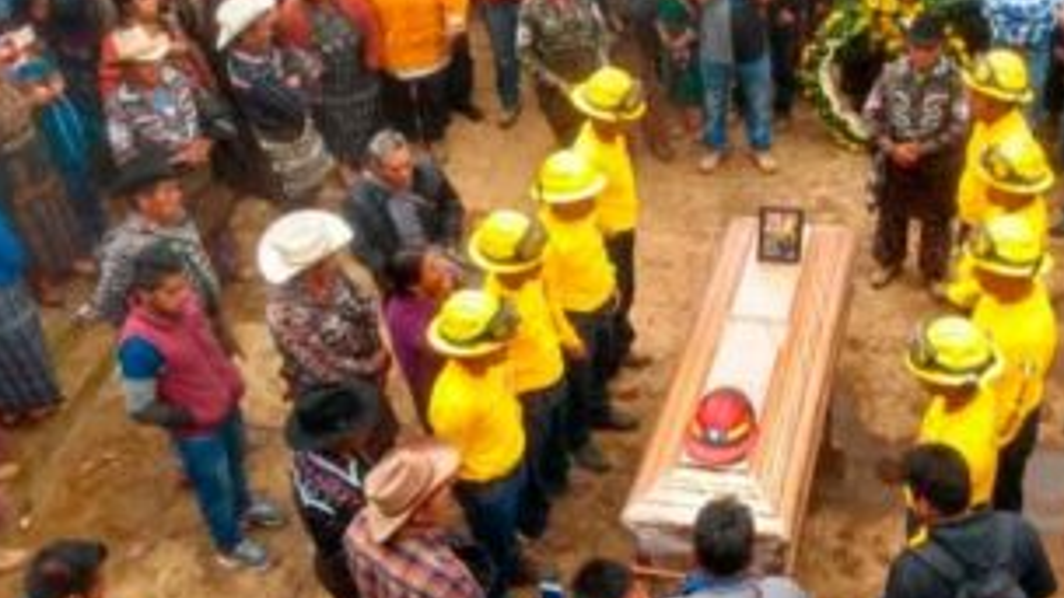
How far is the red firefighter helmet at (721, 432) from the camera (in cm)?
519.5
